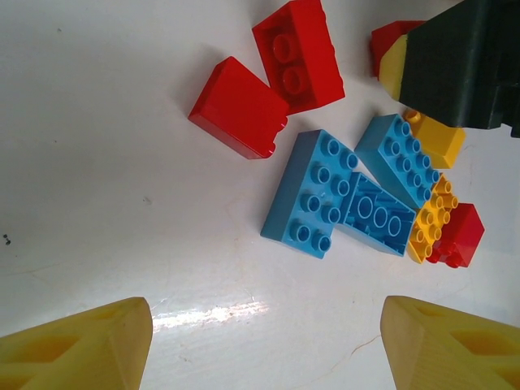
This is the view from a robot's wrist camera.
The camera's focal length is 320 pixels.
A curtain drawn across the picture starting from the left side would cover which first, the light blue lego near [388, 149] or the blue brick near [304, 214]?
Answer: the blue brick
If sunlight bounced off a mirror at the light blue lego near [388, 149] and landed on the blue brick near [304, 214], which way in the frame would the reflected light travel, left or right?
Answer: left
When a scanner sweeps this picture from top to bottom, does it reach the blue brick near [304, 214] earlier than the light blue lego near [388, 149]?
Answer: no
